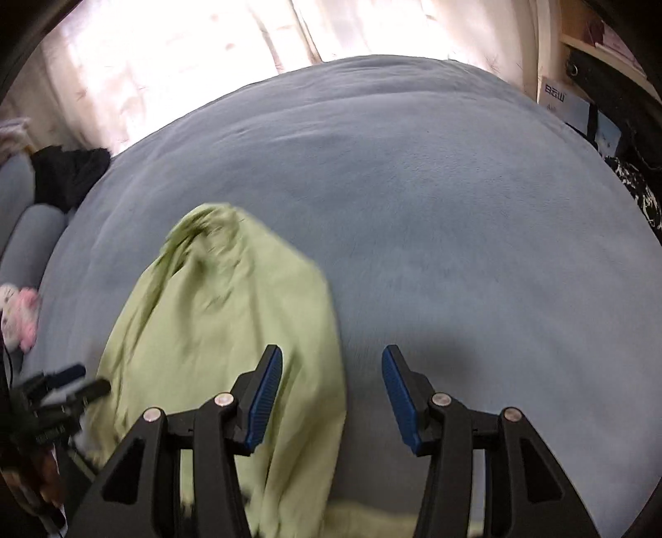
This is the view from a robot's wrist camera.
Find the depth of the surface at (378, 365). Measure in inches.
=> Depth: 5.5 in.
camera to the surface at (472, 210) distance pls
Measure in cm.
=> I'd say 18.2 cm.
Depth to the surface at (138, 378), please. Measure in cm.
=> I'd say 13.9 cm.
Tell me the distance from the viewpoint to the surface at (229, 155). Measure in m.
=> That's 0.298 m.
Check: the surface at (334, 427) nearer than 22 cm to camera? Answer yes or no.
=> yes
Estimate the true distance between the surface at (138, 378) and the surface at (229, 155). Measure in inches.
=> Straight line: 11.7 in.
